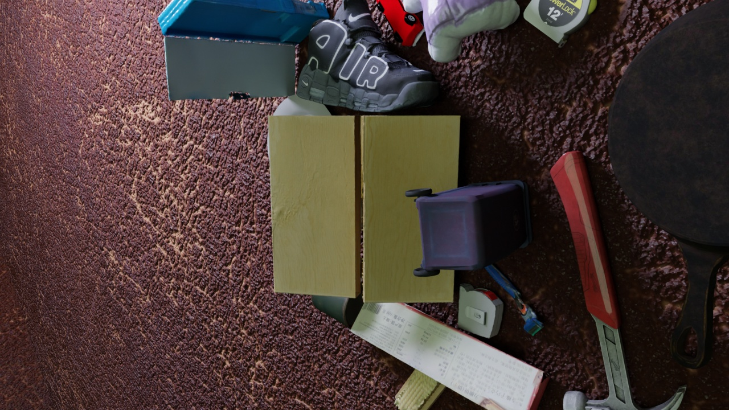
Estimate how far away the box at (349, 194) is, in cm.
70.3
